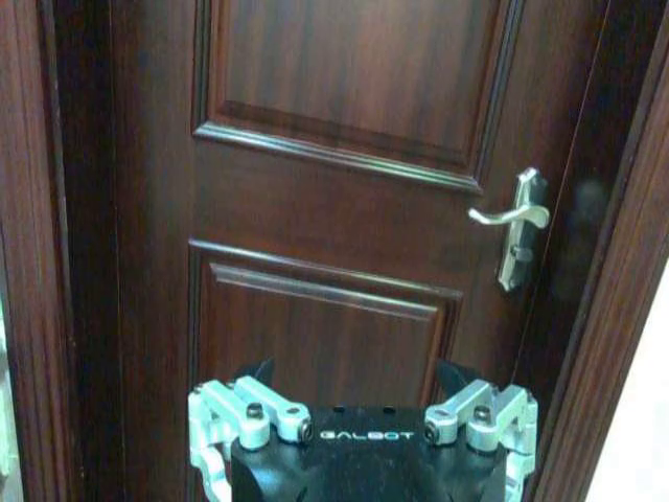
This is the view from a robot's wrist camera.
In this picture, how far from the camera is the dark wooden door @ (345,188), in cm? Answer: 52.8 cm
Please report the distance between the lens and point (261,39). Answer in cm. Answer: 47.6 cm
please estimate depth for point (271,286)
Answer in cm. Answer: 56.6 cm
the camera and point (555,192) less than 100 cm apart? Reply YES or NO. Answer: YES
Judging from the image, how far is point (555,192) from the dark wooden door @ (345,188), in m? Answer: 0.325 m
